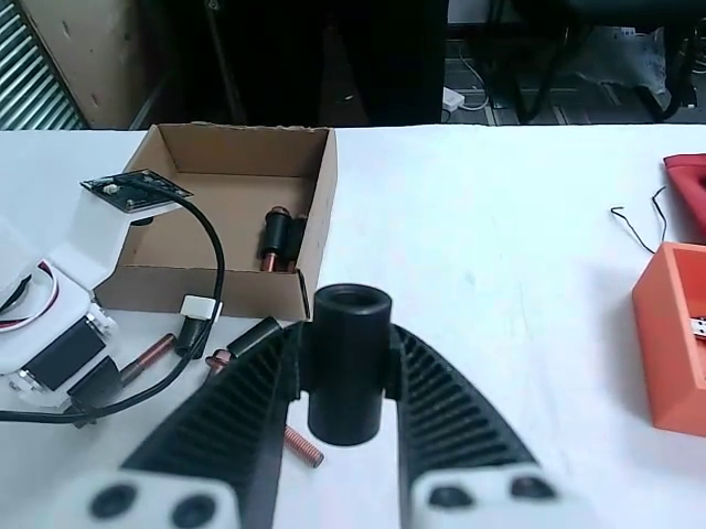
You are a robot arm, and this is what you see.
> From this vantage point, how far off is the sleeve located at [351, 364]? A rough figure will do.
I'd estimate 13 centimetres.
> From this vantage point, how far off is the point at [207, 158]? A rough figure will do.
I'd estimate 43 centimetres.
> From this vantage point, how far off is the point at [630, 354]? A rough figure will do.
I'd estimate 31 centimetres.
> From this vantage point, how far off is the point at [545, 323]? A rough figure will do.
I'd estimate 33 centimetres.
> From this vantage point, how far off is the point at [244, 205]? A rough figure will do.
I'd estimate 41 centimetres.
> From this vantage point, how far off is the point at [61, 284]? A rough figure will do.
I'd estimate 22 centimetres.
